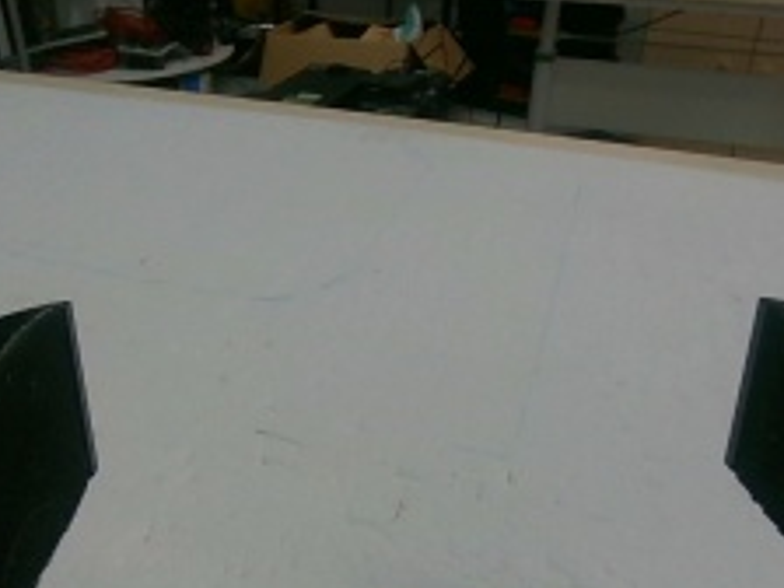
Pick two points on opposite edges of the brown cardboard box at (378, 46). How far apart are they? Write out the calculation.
True size ≈ 63.7 cm
Endpoints: (266, 51), (455, 44)
Size in the image = √((455 - 266)² + (51 - 44)²) = 189 px
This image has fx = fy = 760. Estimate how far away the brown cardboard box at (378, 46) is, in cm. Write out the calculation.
Distance from the camera = focal length · true size / size in the image = 760 · 63.7 / 189 = 256.1 cm
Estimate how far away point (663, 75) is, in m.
1.627
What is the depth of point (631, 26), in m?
2.246
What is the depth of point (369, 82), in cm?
175.2
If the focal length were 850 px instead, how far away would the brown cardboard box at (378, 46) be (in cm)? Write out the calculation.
Distance from the camera = focal length · true size / size in the image = 850 · 63.7 / 189 = 286.5 cm
